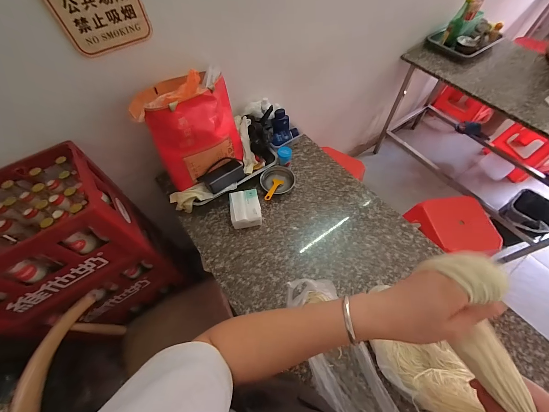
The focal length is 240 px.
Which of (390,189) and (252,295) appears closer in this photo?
(252,295)

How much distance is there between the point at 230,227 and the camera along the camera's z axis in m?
0.79

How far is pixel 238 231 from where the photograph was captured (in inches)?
30.84

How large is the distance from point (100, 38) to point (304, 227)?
711 mm

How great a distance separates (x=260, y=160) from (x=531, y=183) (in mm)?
1901

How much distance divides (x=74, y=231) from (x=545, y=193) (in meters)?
2.40

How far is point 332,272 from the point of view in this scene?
27.73 inches

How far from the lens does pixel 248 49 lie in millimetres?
958

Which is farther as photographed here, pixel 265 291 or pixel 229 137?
pixel 229 137

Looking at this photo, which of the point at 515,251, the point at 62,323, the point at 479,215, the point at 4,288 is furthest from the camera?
the point at 515,251

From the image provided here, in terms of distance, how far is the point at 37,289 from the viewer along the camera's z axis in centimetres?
62.7

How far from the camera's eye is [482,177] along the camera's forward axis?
1.73m

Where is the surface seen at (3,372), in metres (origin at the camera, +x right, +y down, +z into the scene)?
(-0.861, 0.529, 0.769)

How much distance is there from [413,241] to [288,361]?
0.65m

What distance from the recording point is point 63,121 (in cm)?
80.7

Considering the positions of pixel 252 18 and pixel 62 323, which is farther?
pixel 252 18

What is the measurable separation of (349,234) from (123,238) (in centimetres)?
66.0

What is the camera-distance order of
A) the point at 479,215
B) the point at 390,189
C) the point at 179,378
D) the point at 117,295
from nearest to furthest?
the point at 179,378
the point at 117,295
the point at 479,215
the point at 390,189

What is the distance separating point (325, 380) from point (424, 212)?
931 millimetres

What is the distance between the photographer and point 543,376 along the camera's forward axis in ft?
1.85

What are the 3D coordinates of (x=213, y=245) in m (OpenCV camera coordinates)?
(-0.194, 0.125, 0.764)

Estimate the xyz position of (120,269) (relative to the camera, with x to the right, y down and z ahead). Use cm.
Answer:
(-47.9, 19.8, 75.5)

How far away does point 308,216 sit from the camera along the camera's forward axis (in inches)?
31.52
